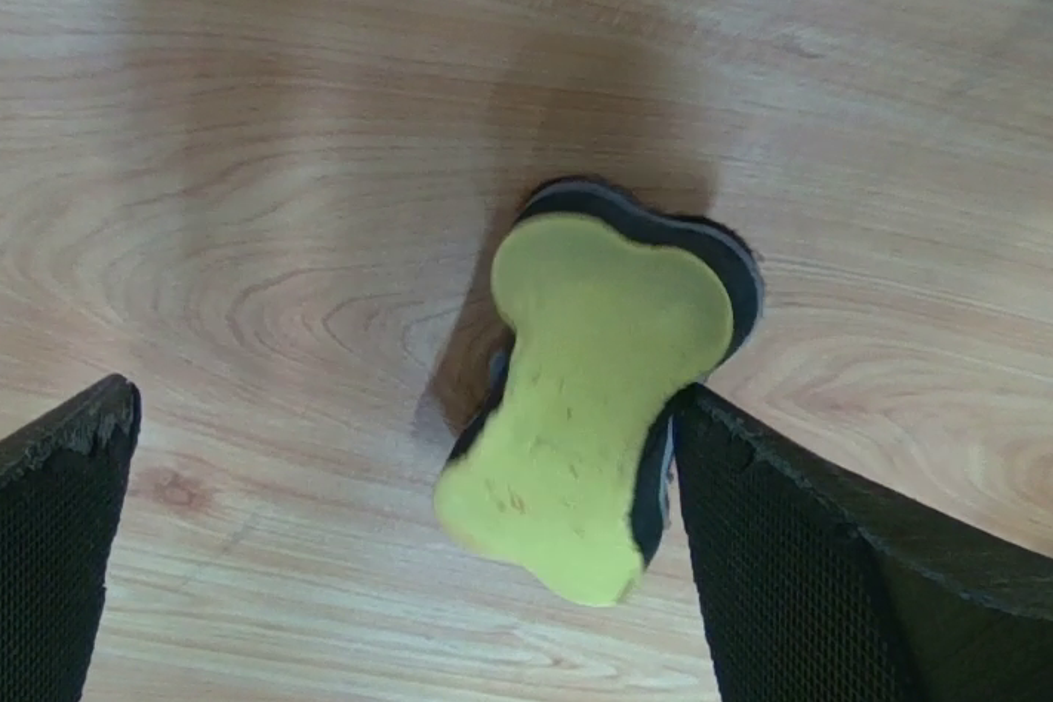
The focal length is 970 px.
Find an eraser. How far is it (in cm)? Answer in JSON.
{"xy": [594, 381], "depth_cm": 14.5}
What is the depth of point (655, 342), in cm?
14.1
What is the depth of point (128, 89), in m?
0.143
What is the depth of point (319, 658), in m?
0.227
